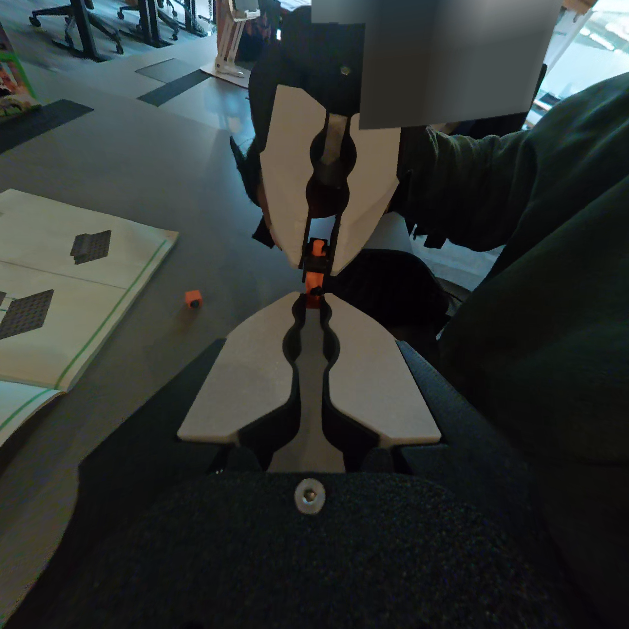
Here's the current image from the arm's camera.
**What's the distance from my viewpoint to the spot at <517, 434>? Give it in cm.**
19.7 cm

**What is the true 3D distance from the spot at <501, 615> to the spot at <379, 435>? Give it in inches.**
1.2 in

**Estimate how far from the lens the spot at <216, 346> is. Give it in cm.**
9.1 cm

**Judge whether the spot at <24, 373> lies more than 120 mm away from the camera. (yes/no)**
yes

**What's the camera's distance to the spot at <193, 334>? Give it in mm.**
247 mm

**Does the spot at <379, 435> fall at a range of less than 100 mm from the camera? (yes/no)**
yes

